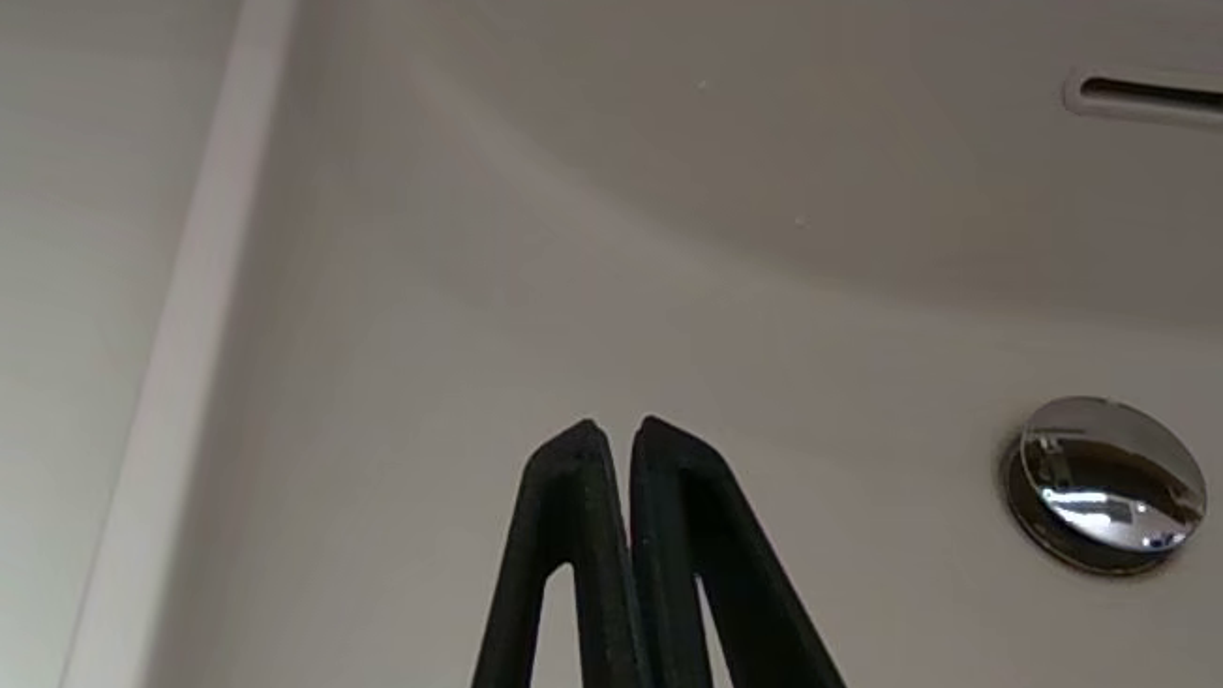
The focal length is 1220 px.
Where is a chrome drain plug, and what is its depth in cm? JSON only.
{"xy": [1105, 493], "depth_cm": 42.8}
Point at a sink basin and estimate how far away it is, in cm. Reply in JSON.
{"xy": [831, 169], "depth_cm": 44.0}
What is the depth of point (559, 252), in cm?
43.9
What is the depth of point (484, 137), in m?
0.428
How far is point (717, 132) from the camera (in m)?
0.432
